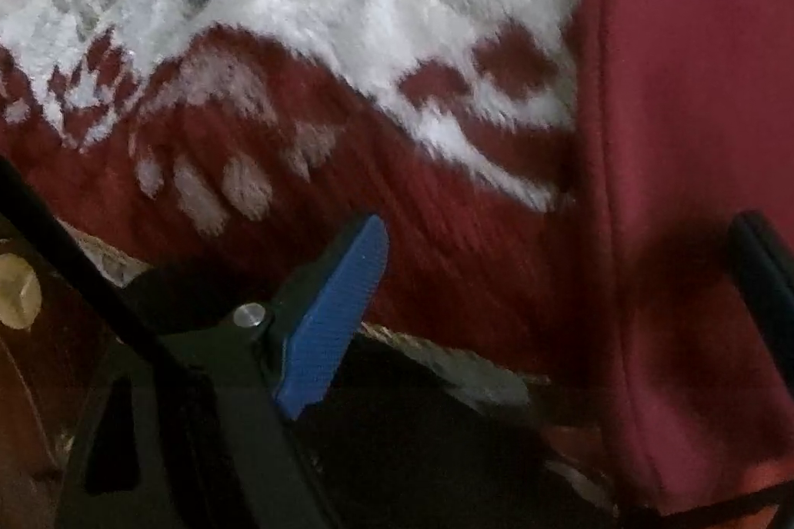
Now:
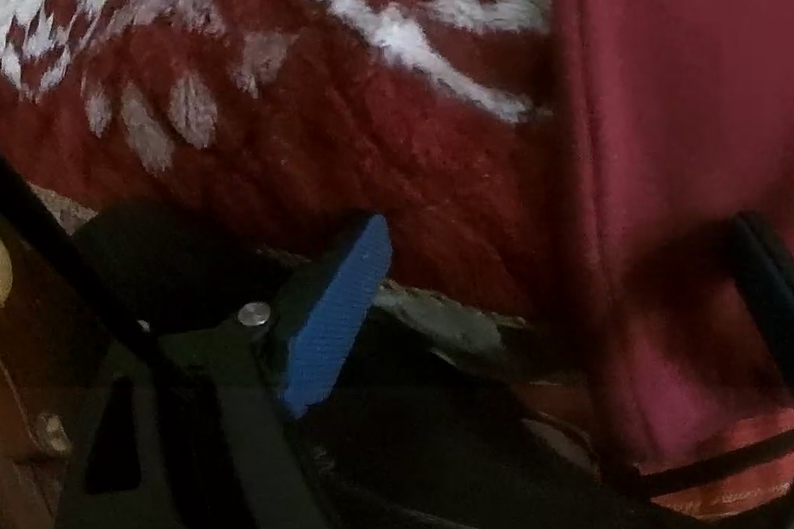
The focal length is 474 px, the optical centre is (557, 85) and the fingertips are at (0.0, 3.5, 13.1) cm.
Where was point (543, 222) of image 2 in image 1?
[568, 297]
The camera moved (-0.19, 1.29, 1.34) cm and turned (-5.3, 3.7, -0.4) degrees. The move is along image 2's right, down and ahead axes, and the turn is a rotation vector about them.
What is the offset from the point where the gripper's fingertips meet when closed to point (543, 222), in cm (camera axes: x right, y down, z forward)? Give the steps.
Match in image 1: (568, 297)
Lens distortion: too large to triangulate
Estimated depth ≈ 10.8 cm
Right of the camera = (x - centre x) × depth / focal length = (543 - 557) × 10.8 / 474 = -0.3 cm
Down from the camera = (y - centre y) × depth / focal length = (222 - 85) × 10.8 / 474 = 3.1 cm
From the fingertips = (right, down, depth) - fingertips = (-0.3, 3.1, 10.8) - (0.0, 3.5, 13.1) = (-0.3, -0.4, -2.3) cm
Between the fingers? yes
